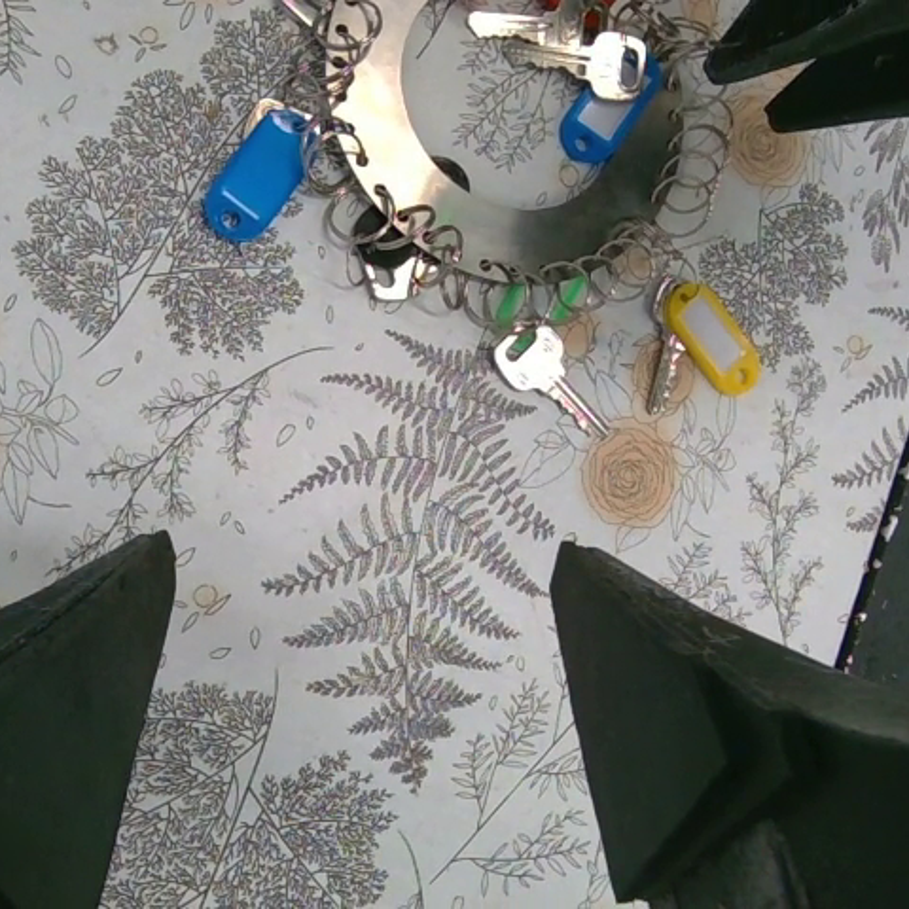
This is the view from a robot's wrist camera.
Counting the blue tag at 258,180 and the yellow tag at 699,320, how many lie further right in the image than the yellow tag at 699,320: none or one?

None.

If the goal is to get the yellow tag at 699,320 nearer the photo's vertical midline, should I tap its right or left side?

Right.

